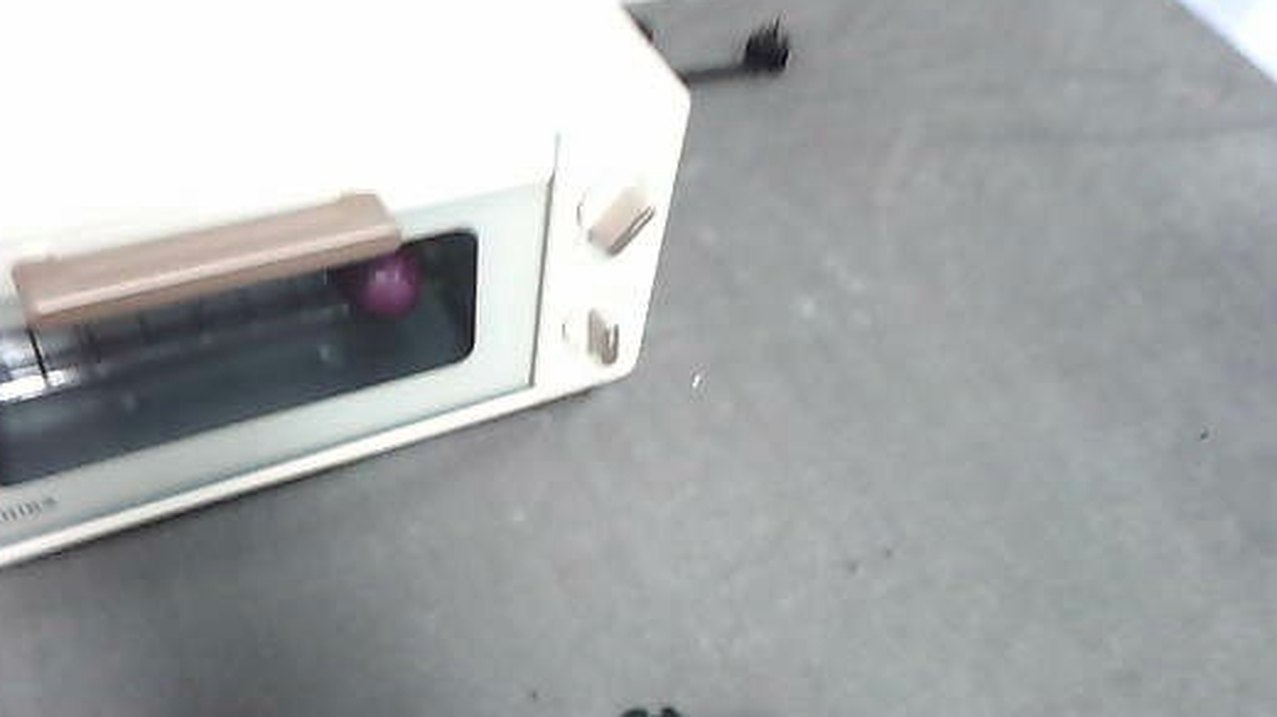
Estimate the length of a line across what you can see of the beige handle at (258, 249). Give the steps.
Physical span ≈ 13.3 cm
Opposite edges: (22, 298), (394, 221)
Span in pixels = √((394 - 22)² + (298 - 221)²) = 380 px
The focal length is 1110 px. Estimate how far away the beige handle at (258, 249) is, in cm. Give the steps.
Distance from the camera = focal length × physical span / span in pixels = 1110 × 13.3 / 380 = 38.9 cm
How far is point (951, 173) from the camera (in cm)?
83.2
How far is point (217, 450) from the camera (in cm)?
53.5
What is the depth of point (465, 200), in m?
0.48
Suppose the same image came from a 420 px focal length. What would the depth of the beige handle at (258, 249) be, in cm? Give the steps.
Distance from the camera = focal length × physical span / span in pixels = 420 × 13.3 / 380 = 14.7 cm
